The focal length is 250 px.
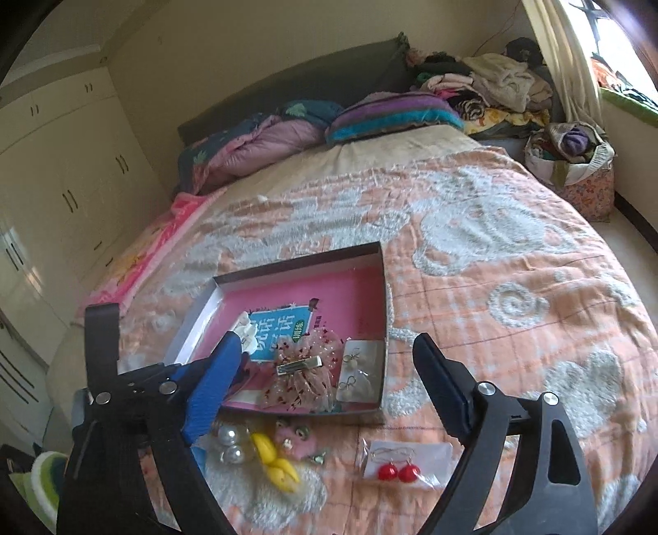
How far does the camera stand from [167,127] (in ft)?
6.439

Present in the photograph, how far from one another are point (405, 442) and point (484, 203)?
402 mm

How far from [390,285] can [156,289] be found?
0.617m

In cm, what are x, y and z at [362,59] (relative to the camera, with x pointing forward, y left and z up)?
(140.3, -27.0, 158.3)

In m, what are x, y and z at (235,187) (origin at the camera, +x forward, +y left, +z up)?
(1.177, 0.463, 0.420)

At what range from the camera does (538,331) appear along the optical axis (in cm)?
18.6

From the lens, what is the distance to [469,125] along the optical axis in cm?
108.3

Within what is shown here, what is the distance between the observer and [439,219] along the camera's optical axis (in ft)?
1.278

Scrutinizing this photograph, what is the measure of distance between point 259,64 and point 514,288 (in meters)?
2.407

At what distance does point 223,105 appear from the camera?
1753 millimetres

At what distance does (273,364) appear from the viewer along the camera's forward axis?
0.275 metres

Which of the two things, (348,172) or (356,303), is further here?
(348,172)

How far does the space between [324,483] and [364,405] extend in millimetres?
84

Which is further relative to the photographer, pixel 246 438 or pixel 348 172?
pixel 348 172

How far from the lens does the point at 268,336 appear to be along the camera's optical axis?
12.37 inches

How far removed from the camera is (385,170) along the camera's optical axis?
0.624 metres

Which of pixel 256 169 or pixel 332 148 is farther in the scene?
pixel 256 169
